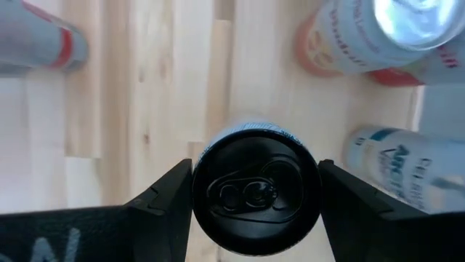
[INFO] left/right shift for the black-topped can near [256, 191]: 0.2cm to the left
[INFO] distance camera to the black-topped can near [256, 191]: 9.3cm
